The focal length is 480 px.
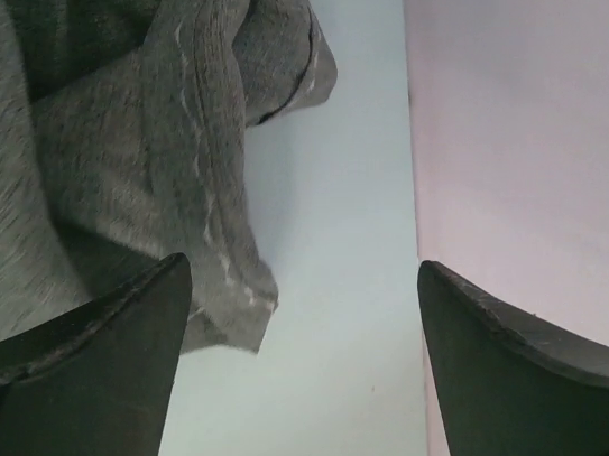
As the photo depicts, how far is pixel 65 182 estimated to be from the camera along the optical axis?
0.531ft

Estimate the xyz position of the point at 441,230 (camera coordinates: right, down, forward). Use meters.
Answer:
(0.090, 0.001, 0.318)

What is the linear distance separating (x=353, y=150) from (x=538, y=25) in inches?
4.39

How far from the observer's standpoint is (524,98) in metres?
0.244

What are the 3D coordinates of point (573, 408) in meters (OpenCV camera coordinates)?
(0.036, 0.024, 0.065)

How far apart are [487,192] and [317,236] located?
0.103m

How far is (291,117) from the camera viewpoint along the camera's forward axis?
0.806 ft

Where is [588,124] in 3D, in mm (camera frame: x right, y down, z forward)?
(134, -49, 225)

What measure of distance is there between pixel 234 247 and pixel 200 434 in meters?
0.140

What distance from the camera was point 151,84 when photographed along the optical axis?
0.532 ft

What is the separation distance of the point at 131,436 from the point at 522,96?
0.766 ft

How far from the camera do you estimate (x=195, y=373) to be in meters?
0.251

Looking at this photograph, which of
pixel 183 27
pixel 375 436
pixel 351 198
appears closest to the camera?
pixel 183 27

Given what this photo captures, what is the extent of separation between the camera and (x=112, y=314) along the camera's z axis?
3.95 inches

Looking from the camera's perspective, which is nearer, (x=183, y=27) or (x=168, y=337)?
(x=168, y=337)

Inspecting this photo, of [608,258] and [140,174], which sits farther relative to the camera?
[608,258]

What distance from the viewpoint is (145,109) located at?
16.5 cm

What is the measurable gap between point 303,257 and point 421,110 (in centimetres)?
11.7

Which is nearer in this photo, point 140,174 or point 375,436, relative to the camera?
point 140,174

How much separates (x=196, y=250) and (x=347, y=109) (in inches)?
5.38

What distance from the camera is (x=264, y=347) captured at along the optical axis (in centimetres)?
27.5

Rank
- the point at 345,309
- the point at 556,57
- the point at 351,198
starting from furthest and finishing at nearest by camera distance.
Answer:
the point at 345,309
the point at 351,198
the point at 556,57

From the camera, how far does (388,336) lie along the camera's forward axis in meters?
0.344
